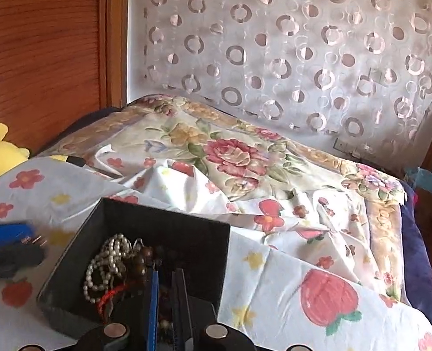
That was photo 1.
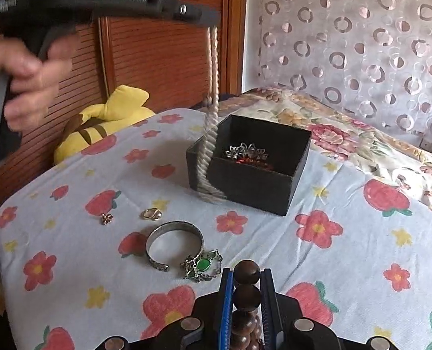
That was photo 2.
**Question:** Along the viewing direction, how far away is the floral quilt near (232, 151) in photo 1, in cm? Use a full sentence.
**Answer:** The camera depth at the floral quilt near (232, 151) in photo 1 is 107.0 cm.

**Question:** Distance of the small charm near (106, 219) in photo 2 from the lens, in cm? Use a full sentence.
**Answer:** Seen from the camera, the small charm near (106, 219) in photo 2 lies at a depth of 27.8 cm.

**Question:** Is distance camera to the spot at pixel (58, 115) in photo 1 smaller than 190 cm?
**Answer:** yes

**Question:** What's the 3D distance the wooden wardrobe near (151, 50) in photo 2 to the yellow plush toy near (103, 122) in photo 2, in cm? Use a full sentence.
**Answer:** The yellow plush toy near (103, 122) in photo 2 lies at a distance from the wooden wardrobe near (151, 50) in photo 2 of about 42.6 cm.

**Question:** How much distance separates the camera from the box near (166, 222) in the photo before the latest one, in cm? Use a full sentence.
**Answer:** The estimated depth of the box near (166, 222) in the photo before the latest one from the camera is 24.8 cm.

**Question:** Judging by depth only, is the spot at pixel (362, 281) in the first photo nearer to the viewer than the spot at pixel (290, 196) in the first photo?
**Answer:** yes

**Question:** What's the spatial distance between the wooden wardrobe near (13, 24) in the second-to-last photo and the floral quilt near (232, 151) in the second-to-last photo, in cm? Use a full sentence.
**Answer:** The segment joining the wooden wardrobe near (13, 24) in the second-to-last photo and the floral quilt near (232, 151) in the second-to-last photo has a length of 94.2 cm.

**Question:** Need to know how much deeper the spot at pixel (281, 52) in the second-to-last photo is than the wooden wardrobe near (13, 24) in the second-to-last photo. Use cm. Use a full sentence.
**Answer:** The offset in depth of the spot at pixel (281, 52) in the second-to-last photo relative to the wooden wardrobe near (13, 24) in the second-to-last photo is 112.1 cm.

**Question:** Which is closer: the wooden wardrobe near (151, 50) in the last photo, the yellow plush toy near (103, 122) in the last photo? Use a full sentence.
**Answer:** Looking at the wooden wardrobe near (151, 50) in the last photo and the yellow plush toy near (103, 122) in the last photo, what sits nearer the lens is the yellow plush toy.

